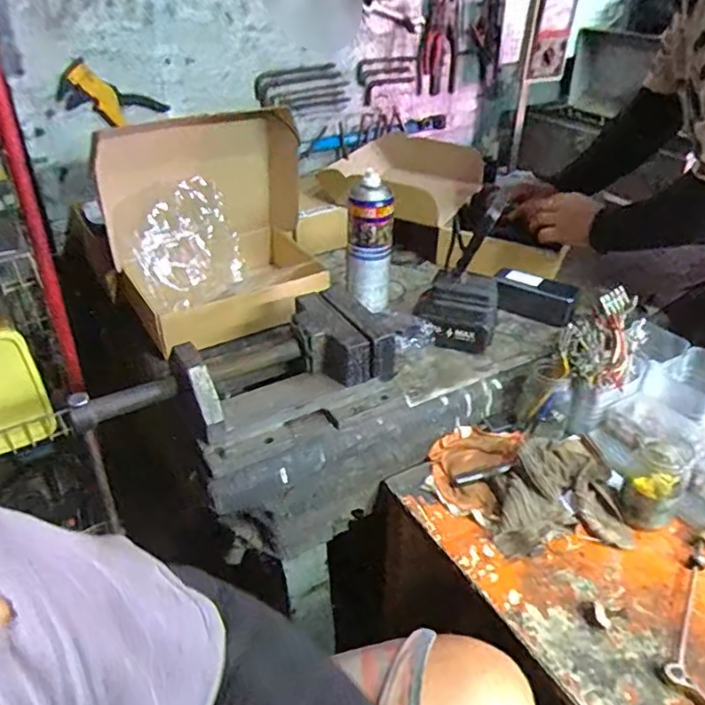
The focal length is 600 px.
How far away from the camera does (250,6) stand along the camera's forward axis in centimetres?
102.2

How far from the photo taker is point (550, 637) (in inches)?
22.75

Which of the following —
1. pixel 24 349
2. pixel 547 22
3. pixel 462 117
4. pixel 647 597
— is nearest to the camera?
pixel 647 597

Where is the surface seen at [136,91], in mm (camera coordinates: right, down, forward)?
(-368, -445, 1018)

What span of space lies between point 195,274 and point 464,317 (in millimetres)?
410

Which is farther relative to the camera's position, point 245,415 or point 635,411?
point 635,411

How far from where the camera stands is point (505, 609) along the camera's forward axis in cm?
60.3

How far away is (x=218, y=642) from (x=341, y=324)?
428 millimetres

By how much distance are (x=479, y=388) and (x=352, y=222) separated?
11.32 inches

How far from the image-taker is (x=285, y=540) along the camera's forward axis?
0.720 m

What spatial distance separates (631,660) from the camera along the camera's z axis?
562 mm

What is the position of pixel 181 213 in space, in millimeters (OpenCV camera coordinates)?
(-253, -206, 886)

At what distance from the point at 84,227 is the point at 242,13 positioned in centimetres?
44.6

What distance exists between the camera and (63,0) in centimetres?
89.4

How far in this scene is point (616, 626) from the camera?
589 millimetres

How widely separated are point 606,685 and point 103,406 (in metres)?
0.562

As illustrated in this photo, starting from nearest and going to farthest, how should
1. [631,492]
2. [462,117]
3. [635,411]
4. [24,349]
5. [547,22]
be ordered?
[631,492], [635,411], [24,349], [547,22], [462,117]

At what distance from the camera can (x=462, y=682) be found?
0.482 metres

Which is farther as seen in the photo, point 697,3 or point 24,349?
point 24,349

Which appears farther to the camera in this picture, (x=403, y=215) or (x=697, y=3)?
(x=403, y=215)

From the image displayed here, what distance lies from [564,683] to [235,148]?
0.819 meters

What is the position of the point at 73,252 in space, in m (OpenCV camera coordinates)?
(-0.494, -0.177, 1.059)

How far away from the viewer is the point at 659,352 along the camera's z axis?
0.874 m
